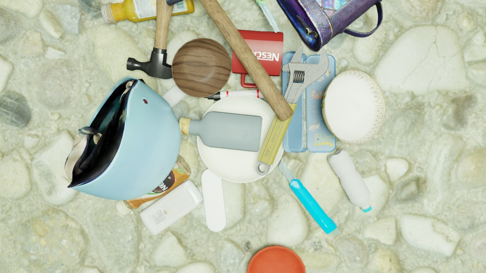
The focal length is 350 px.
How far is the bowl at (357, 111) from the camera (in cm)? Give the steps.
Edges: (353, 69), (353, 144)
True size ≈ 15.0 cm
Size in the image = 144 − 69 = 75 px
Distance from the camera = focal length × true size / size in the image = 350 × 15.0 / 75 = 70.0 cm
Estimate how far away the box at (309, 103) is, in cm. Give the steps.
Edges: (310, 55), (311, 152)
True size ≈ 20.3 cm
Size in the image = √((311 − 310)² + (152 − 55)²) = 97 px
Distance from the camera = focal length × true size / size in the image = 350 × 20.3 / 97 = 73.2 cm
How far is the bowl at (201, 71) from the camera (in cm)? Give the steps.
Edges: (171, 67), (231, 67)
True size ≈ 12.0 cm
Size in the image = 231 − 171 = 60 px
Distance from the camera = focal length × true size / size in the image = 350 × 12.0 / 60 = 70.0 cm
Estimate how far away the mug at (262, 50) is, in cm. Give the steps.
Edges: (255, 30), (255, 88)
True size ≈ 11.7 cm
Size in the image = 88 − 30 = 58 px
Distance from the camera = focal length × true size / size in the image = 350 × 11.7 / 58 = 70.6 cm
